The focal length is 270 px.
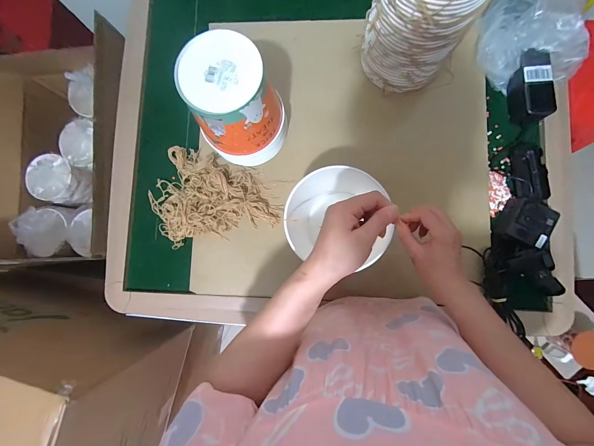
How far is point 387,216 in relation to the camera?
0.938 feet

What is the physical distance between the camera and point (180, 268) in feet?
1.871

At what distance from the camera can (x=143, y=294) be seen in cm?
57.5

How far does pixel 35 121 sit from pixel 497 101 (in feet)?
4.647

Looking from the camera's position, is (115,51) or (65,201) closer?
(115,51)

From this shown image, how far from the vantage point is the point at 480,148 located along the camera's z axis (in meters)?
0.551

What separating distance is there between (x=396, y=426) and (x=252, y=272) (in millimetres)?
386

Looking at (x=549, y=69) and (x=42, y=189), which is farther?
(x=42, y=189)

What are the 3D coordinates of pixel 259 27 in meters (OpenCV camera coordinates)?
(-0.081, -0.417, 0.581)

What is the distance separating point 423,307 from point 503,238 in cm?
24.2

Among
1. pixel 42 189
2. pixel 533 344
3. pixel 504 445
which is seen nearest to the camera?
pixel 504 445

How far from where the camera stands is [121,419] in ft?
1.868

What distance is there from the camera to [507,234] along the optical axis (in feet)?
1.681

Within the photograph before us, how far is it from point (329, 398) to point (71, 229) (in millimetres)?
1067

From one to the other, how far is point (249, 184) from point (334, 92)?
11.22 inches

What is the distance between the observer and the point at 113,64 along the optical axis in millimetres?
725

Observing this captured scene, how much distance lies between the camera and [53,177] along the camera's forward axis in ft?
3.051

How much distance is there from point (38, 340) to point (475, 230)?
0.959 m

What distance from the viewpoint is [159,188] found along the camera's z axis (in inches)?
22.99

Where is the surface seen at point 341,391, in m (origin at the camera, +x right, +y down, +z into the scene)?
(0.040, 0.153, 0.248)

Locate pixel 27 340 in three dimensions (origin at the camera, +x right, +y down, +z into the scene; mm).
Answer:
(-579, 252, 585)

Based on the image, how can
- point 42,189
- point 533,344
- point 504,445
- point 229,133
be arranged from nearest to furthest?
point 504,445
point 229,133
point 533,344
point 42,189

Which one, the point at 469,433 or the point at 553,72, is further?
the point at 553,72
